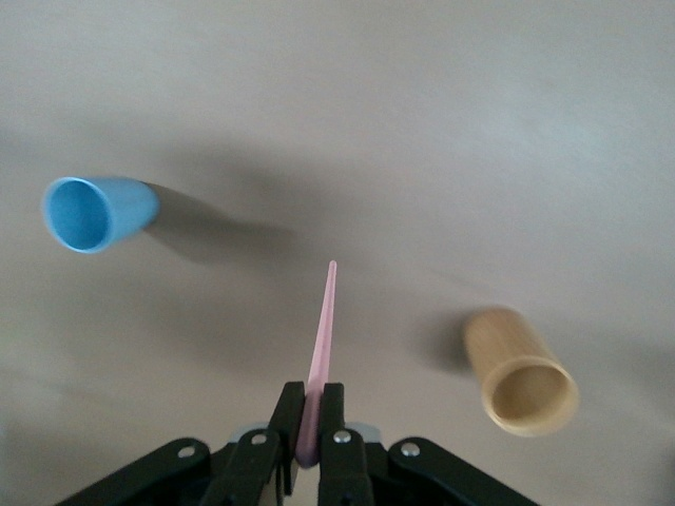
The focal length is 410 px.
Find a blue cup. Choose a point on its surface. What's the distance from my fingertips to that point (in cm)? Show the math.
Where the fingertips would meet: at (313, 403), depth ≈ 16.4 cm
Blue cup: at (93, 214), depth ≈ 47.8 cm
Forward = object depth − fingertip depth = 47.8 − 16.4 = 31.4 cm
Right of the fingertips ≈ -28.1 cm
Down from the fingertips ≈ -10.7 cm
Distance = √(forward² + right² + down²) = √(31.4² + (-28.1)² + (-10.7)²) = 43.5 cm
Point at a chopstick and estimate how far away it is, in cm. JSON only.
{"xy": [322, 322], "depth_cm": 20.9}
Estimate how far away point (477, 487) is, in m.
0.09
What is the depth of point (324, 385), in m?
0.16
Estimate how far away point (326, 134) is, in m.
0.46
